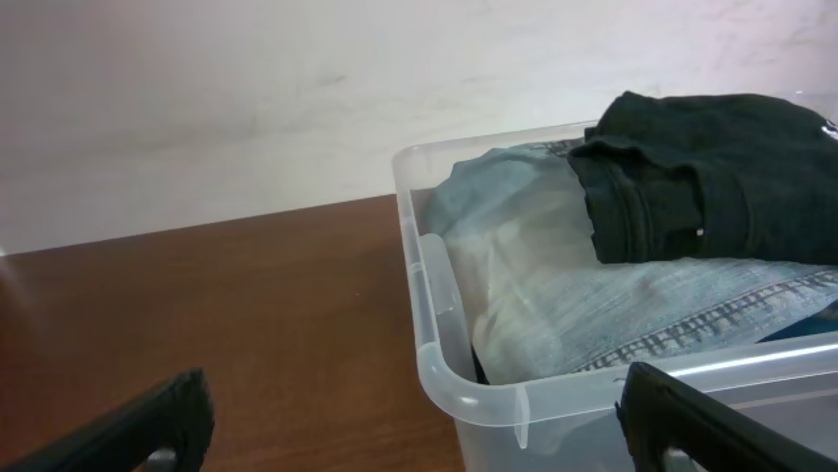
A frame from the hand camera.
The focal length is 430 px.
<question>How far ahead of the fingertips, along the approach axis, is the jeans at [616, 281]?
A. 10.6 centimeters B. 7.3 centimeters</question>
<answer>A.</answer>
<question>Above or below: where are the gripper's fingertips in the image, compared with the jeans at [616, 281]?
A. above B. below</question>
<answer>B.</answer>
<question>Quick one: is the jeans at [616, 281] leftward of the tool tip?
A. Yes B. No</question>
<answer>B.</answer>
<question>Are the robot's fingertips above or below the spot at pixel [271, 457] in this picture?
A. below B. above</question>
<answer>B.</answer>
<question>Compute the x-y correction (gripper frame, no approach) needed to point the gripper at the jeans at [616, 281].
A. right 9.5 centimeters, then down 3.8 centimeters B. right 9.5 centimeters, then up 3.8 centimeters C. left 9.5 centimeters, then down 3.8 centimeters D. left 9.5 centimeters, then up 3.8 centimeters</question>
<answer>A.</answer>
